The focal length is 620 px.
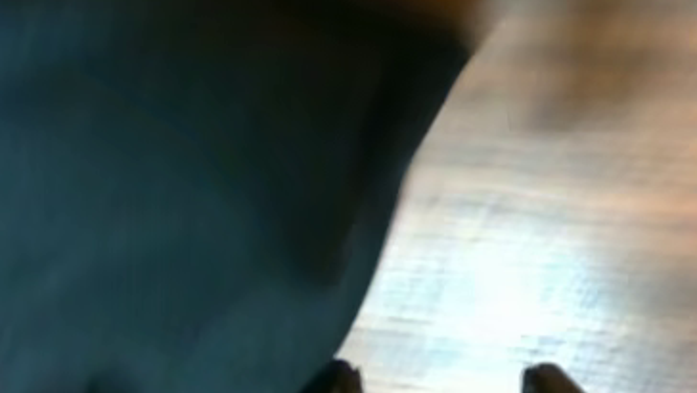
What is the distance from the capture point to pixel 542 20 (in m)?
0.113

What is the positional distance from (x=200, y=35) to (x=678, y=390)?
0.444ft

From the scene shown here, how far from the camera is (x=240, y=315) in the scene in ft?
0.546

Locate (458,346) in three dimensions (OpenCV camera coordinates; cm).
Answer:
(2.7, 3.7, 15.2)

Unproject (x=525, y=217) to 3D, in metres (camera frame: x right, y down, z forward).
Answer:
(0.039, 0.005, 0.132)

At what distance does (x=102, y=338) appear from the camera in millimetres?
183

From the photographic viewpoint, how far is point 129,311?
0.176 metres

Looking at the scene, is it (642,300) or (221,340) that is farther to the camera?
(221,340)

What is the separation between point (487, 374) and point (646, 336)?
0.040 meters

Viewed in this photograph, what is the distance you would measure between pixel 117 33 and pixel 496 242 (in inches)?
3.72

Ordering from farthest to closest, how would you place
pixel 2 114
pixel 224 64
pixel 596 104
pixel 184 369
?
pixel 184 369 → pixel 2 114 → pixel 224 64 → pixel 596 104

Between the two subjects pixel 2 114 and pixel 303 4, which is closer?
pixel 303 4

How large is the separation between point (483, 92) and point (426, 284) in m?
0.049

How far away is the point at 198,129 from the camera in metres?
0.146

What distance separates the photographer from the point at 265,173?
14.6 centimetres

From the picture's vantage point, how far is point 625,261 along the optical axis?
0.129 meters

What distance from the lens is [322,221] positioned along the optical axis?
5.80 inches

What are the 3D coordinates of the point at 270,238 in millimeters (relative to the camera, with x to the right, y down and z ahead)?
(-18, 10, 153)

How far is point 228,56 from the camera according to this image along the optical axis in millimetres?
136

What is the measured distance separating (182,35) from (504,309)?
0.094 meters

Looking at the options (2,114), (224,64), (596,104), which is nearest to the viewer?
(596,104)

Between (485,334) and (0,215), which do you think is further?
(0,215)
